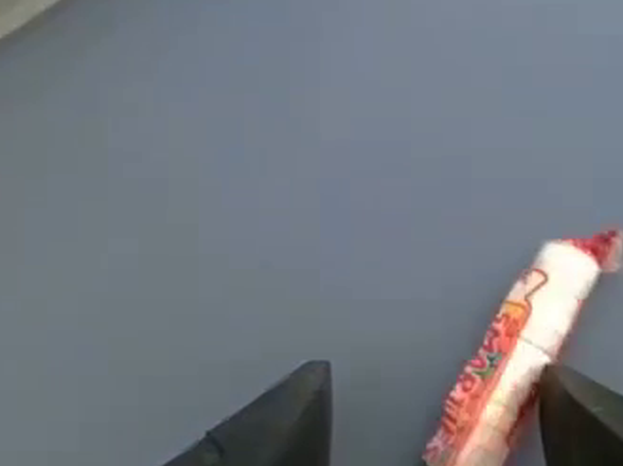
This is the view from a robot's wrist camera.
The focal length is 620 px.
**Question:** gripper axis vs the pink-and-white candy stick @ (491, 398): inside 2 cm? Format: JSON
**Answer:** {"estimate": true}

